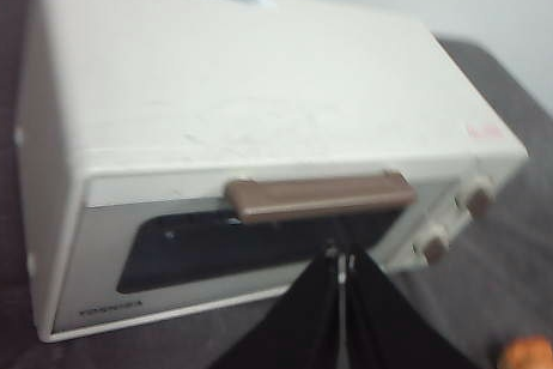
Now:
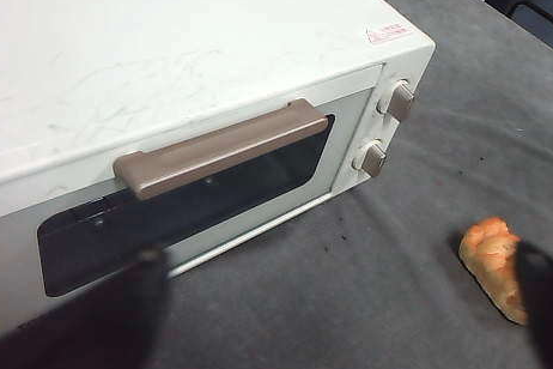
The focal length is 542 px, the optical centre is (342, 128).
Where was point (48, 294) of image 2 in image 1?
[118, 289]
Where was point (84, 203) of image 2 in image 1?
[186, 212]
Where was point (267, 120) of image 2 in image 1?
[364, 182]
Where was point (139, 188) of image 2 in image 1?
[244, 212]
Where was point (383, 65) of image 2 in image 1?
[475, 160]
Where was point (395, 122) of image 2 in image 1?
[469, 217]
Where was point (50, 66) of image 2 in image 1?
[195, 84]
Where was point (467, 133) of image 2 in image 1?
[524, 248]
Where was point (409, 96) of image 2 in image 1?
[490, 195]
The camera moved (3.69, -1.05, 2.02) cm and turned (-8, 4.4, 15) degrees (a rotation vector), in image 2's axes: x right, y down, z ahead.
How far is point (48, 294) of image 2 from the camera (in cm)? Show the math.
In image 1: (118, 289)
Lens distortion: small
Corrected for the turn = (118, 289) rotated by (8, -4.4, -15) degrees = (118, 271)
Shift in x = 118 - 48 = 70 px
Pixels from centre = 118 - 342 = -224 px
Depth = (focal length × move right - pixels from centre × move ahead) / shift = (542 × 3.69 - (-224) × 2.02) / 70 = (1999.98 - (-452.48)) / 70 = 2452.46 / 70 = 35.0 cm
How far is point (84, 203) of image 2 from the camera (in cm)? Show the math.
In image 1: (186, 212)
Lens distortion: small
Corrected for the turn = (186, 212) rotated by (8, -4.4, -15) degrees = (161, 181)
Shift in x = 161 - 84 = 77 px
Pixels from centre = 161 - 342 = -181 px
Depth = (focal length × move right - pixels from centre × move ahead) / shift = (542 × 3.69 - (-181) × 2.02) / 77 = (1999.98 - (-365.62)) / 77 = 2365.6 / 77 = 30.7 cm
